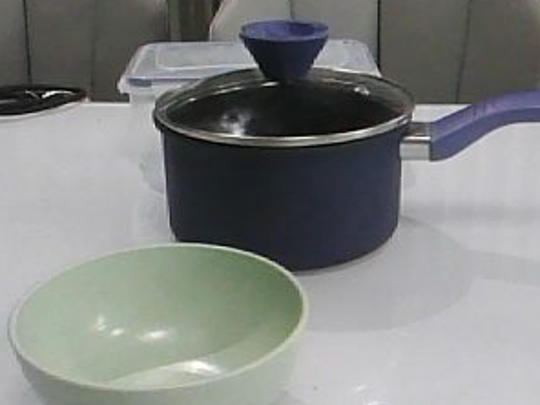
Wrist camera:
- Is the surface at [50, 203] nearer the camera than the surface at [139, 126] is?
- yes
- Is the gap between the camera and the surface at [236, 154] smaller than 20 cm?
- no
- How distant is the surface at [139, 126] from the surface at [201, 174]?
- approximately 37.0 cm
